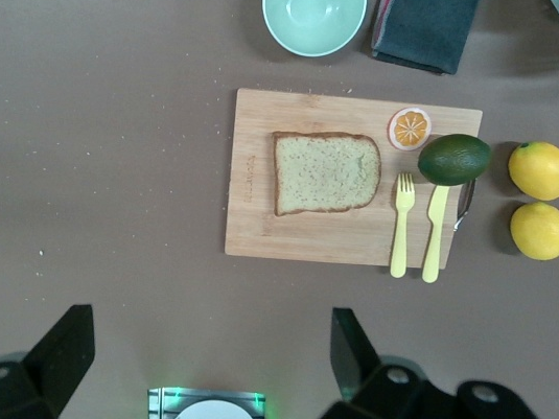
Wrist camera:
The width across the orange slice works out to 0.06 metres.
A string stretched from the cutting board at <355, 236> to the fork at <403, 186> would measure 0.10 metres.
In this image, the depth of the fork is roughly 0.55 metres.
